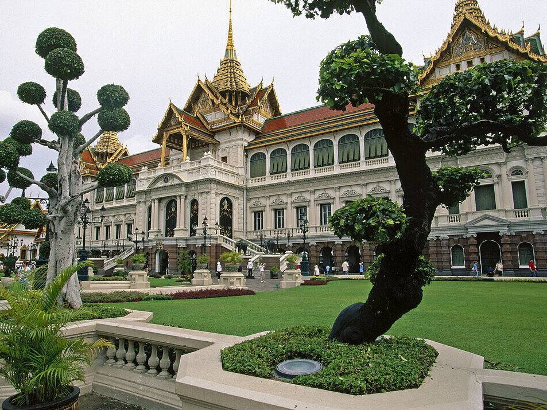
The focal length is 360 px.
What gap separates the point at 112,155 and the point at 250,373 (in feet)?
210

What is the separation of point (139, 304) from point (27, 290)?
25.7ft

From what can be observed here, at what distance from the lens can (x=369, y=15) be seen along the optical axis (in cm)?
445

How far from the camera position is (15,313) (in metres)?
3.79

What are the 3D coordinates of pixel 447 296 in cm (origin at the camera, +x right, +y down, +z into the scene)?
(628, 331, 1331)

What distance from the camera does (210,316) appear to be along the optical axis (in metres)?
8.81

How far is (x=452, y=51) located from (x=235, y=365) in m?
35.6

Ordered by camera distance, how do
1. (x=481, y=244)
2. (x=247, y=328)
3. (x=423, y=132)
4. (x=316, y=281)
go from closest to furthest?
(x=423, y=132) < (x=247, y=328) < (x=316, y=281) < (x=481, y=244)

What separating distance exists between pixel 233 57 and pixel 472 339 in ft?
150

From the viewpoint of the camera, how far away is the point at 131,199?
157ft

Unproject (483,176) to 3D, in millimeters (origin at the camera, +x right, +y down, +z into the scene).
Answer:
(2858, -391, 5048)

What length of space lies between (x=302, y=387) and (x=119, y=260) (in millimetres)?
32104

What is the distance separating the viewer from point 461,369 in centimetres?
376

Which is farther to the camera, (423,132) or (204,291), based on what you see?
(204,291)

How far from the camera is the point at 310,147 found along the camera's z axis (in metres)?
36.8

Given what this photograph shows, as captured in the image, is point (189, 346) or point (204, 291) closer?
point (189, 346)

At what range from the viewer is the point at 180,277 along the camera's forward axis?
89.6ft

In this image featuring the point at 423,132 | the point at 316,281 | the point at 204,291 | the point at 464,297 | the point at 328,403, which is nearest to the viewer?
the point at 328,403

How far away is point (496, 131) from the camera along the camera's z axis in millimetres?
4663

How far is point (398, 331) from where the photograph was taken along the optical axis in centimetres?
667

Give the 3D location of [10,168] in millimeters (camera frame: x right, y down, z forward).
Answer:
(-7782, -1087, 10470)

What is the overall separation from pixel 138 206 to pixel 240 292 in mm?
27443

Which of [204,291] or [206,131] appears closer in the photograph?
[204,291]
